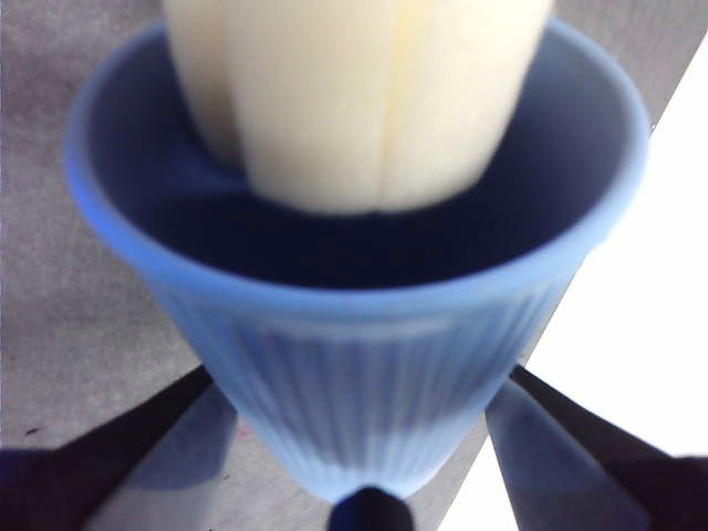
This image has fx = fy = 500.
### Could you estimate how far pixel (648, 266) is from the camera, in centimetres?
61.6 centimetres

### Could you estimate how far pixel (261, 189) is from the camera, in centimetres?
10.4 centimetres

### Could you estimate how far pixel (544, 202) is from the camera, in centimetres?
9.2 centimetres

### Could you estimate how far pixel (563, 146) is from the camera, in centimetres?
8.6 centimetres

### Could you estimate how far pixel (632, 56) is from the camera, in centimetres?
42.7 centimetres

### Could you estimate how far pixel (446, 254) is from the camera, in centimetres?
12.2 centimetres

